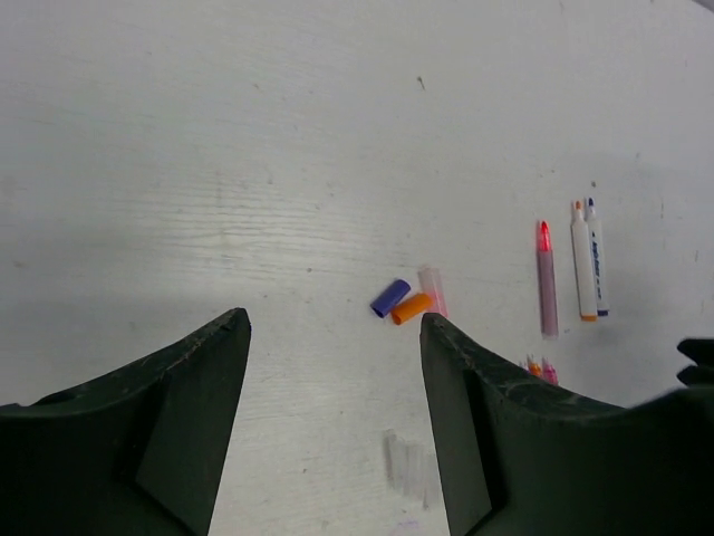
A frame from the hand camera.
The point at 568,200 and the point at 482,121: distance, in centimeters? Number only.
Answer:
11.8
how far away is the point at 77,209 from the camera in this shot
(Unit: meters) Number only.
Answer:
0.238
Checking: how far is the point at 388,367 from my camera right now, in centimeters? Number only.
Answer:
32.6
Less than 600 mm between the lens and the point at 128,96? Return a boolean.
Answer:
True
